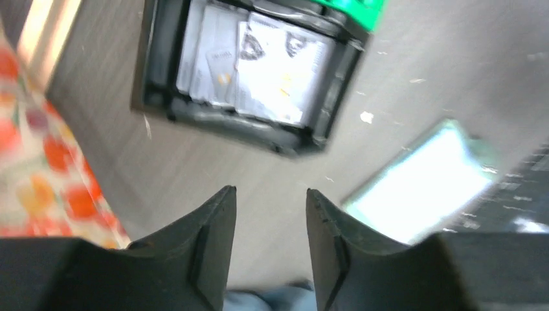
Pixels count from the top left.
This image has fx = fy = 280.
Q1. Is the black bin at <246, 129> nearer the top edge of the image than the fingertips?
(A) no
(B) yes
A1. (B)

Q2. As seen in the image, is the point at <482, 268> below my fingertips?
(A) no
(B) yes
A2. (B)

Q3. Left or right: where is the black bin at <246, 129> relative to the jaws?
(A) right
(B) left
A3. (B)

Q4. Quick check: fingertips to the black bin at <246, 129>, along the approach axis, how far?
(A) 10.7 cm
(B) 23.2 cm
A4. (A)

